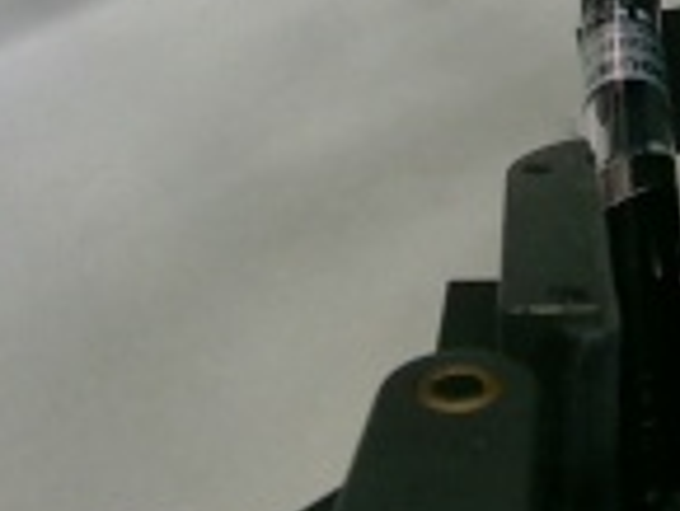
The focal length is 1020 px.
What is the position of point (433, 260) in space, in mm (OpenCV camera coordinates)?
(21, 1, 225)

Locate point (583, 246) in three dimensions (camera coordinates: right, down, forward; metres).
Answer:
(0.019, -0.001, 0.079)

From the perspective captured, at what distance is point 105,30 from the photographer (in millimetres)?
244

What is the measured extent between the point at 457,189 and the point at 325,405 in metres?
0.060

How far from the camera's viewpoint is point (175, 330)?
211mm

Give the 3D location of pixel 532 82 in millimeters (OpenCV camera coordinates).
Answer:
(49, -44, 253)

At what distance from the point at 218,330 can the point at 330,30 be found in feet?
0.274

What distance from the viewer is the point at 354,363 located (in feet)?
0.695

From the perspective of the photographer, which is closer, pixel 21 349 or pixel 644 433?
pixel 644 433

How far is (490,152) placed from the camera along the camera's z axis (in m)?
0.242

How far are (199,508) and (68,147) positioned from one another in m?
0.082

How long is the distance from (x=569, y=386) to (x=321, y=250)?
0.499 feet

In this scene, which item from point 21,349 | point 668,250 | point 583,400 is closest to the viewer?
point 583,400

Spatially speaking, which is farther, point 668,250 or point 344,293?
point 344,293

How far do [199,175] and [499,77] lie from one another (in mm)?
78

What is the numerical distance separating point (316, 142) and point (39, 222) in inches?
2.32

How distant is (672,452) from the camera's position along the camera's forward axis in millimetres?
84

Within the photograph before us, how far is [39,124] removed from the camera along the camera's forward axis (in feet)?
0.754

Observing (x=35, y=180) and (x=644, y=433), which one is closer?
(x=644, y=433)

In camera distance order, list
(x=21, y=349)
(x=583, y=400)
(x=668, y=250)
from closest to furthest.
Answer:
(x=583, y=400), (x=668, y=250), (x=21, y=349)

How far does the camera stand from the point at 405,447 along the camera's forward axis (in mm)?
66

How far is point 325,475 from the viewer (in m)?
0.201

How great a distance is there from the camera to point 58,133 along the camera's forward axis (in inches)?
9.03
